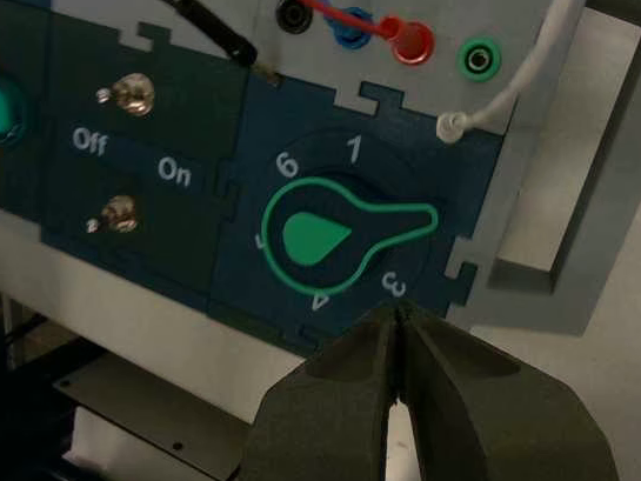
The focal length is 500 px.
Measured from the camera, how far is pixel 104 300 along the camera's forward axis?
37.6 cm

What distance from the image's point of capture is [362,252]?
0.570 feet

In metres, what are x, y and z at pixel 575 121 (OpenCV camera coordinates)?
(0.122, -0.057, 0.227)

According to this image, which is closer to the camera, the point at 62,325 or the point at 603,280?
the point at 603,280

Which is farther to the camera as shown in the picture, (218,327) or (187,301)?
(218,327)

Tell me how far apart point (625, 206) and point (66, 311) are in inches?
14.97

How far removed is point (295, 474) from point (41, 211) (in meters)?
0.23

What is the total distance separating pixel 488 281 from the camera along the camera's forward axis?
7.02 inches

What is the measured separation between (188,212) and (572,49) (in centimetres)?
19.0

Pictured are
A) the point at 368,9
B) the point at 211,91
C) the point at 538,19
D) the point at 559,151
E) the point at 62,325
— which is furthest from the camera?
the point at 62,325

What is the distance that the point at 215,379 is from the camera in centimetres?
35.1

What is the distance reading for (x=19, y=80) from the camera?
24.2 centimetres

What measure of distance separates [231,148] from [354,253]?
0.07 meters

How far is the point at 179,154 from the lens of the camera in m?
0.22

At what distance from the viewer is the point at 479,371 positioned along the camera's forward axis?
89mm

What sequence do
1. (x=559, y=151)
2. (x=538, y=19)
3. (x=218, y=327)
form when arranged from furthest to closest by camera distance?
(x=218, y=327) > (x=559, y=151) > (x=538, y=19)

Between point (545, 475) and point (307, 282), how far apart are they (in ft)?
0.40

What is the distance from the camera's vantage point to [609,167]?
0.15 m

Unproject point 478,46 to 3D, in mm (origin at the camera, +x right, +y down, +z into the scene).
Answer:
(52, -64, 158)

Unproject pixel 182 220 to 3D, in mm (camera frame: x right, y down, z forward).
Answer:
(-59, -9, 224)

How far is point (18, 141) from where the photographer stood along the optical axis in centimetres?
25.1

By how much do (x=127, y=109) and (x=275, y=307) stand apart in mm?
106

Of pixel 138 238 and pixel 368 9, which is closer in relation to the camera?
pixel 368 9
